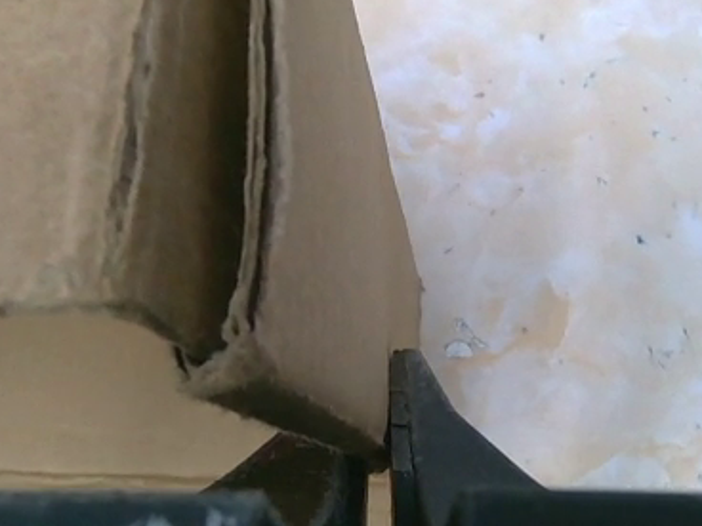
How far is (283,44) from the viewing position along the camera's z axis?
6.5 centimetres

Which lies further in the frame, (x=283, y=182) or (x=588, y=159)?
(x=588, y=159)

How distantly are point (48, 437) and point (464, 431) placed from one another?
167 millimetres

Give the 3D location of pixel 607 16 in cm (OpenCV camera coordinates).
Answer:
(8.4, -8.1, 24.1)

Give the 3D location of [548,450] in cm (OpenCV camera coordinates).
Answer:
(5.6, 5.3, 20.6)

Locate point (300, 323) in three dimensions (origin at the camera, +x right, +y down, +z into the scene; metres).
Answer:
(-0.005, 0.006, 0.070)

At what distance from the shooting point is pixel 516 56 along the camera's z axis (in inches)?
9.55

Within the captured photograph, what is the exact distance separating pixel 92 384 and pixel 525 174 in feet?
0.479

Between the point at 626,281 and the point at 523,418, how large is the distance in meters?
0.051

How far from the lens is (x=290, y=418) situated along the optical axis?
75mm

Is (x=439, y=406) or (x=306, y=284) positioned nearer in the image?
(x=306, y=284)

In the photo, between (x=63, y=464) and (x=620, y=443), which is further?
(x=63, y=464)

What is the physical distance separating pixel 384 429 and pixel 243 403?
1.76 inches

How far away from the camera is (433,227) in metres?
0.231

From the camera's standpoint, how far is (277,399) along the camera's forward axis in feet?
0.217

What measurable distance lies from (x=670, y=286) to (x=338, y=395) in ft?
0.525

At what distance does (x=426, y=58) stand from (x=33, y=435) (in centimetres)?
17.1

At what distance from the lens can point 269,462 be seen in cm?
9.2

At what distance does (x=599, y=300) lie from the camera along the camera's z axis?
0.215 m

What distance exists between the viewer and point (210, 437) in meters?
0.222

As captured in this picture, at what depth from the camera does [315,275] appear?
0.076m

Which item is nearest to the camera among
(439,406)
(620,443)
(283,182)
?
(283,182)

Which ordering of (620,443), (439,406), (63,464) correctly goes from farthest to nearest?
1. (63,464)
2. (620,443)
3. (439,406)
